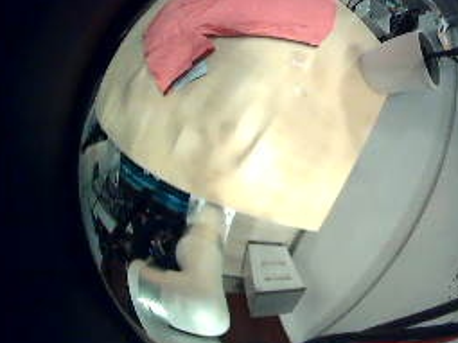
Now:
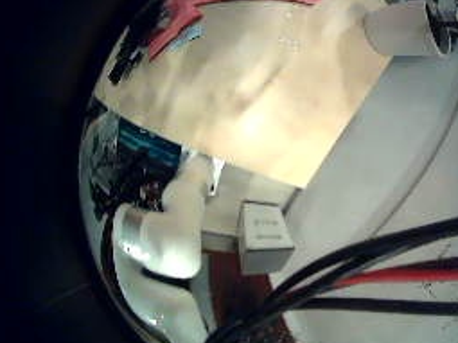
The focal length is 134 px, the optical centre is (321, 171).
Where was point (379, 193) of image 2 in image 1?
[389, 223]
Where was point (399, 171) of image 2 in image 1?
[406, 199]
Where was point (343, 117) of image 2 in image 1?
[349, 161]
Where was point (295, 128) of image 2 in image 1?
[305, 174]
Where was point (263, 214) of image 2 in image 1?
[269, 255]
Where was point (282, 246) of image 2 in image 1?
[293, 287]
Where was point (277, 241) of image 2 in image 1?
[287, 282]
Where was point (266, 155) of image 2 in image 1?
[278, 202]
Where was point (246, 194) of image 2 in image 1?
[251, 235]
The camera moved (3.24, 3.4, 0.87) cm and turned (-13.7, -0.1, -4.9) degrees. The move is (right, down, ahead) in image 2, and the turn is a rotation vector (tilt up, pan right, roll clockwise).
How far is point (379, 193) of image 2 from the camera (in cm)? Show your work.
Match in image 1: (389, 223)
Lens distortion: too large to triangulate
Depth ~ 72.5 cm
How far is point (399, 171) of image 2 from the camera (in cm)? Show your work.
Match in image 1: (406, 199)
Lens distortion: too large to triangulate
Depth ~ 67.4 cm
